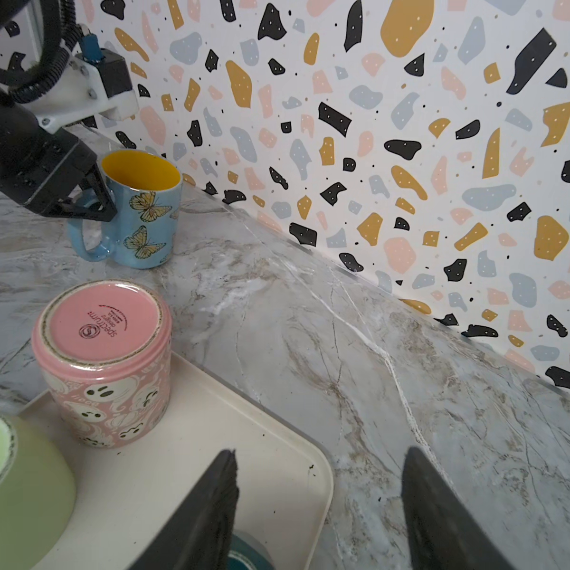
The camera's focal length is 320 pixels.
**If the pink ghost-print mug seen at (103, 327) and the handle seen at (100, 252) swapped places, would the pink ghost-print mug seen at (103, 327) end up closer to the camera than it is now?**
no

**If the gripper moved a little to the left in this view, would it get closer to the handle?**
yes

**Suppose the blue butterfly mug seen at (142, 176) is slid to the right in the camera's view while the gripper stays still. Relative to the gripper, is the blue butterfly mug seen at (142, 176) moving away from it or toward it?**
toward it

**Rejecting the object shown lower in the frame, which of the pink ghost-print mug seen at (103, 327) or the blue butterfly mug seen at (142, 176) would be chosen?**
the blue butterfly mug

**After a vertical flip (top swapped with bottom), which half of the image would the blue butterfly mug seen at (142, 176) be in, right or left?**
left

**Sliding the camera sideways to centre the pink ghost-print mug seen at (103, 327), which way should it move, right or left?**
left

